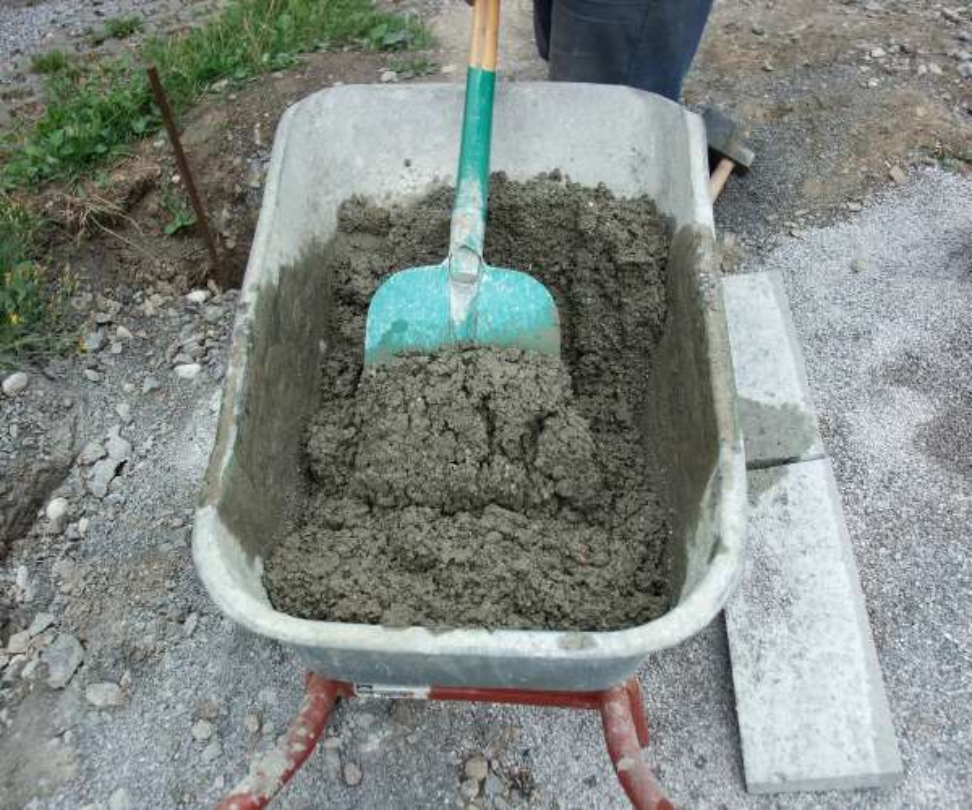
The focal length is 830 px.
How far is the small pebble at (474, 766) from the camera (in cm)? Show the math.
Edges: (476, 754), (476, 781)
Physical size ≈ 6.0 cm
Apparent size = 781 - 754 = 27 px
Depth = focal length · physical size / apparent size = 830 · 6.0 / 27 = 184.4 cm
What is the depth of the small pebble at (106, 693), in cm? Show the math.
Edges: (84, 695), (124, 695)
Physical size ≈ 9.3 cm
Apparent size = 124 - 84 = 40 px
Depth = focal length · physical size / apparent size = 830 · 9.3 / 40 = 193.0 cm
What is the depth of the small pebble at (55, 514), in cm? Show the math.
Edges: (62, 496), (48, 531)
Physical size ≈ 10.2 cm
Apparent size = √((62 - 48)² + (531 - 496)²) = 38 px
Depth = focal length · physical size / apparent size = 830 · 10.2 / 38 = 222.8 cm
